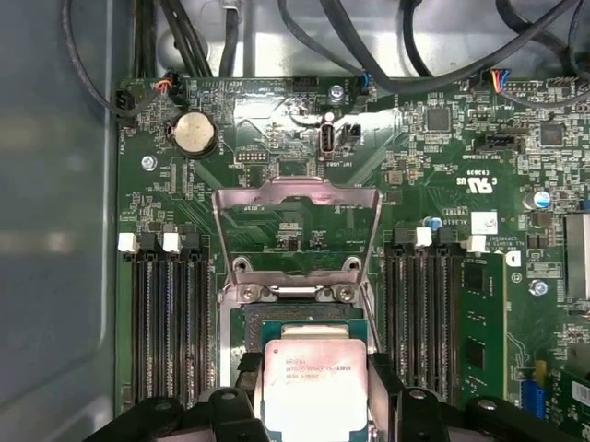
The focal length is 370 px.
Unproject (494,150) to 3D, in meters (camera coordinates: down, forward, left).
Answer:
(-0.038, 0.184, -0.102)

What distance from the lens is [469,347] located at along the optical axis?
0.165m

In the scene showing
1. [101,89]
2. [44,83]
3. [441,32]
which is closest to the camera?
[44,83]

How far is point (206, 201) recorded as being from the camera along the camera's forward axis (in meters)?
0.183

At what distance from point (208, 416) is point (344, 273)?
3.81 inches

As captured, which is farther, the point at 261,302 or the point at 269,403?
the point at 261,302

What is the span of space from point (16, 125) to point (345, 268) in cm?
14.3

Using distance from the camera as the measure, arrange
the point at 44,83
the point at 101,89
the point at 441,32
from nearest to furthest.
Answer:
the point at 44,83 < the point at 101,89 < the point at 441,32

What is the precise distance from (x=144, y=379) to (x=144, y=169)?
4.09 inches

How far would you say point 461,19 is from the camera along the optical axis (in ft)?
0.659

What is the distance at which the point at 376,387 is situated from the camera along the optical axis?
5.27 inches

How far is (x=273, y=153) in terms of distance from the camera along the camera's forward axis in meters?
0.184

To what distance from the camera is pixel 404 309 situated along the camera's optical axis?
0.179m

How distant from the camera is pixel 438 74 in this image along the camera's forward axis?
0.199 m

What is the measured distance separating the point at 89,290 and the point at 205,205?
0.212 ft

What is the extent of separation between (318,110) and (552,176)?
0.405 ft

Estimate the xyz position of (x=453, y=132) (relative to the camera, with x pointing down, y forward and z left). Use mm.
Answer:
(-47, 185, -81)

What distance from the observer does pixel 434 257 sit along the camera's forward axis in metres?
0.178

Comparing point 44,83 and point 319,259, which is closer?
point 44,83

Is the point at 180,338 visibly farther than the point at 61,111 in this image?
Yes

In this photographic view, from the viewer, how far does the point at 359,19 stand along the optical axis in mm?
201

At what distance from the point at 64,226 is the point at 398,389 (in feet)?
0.458

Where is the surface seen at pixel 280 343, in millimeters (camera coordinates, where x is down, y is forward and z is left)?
(50, 154, 5)
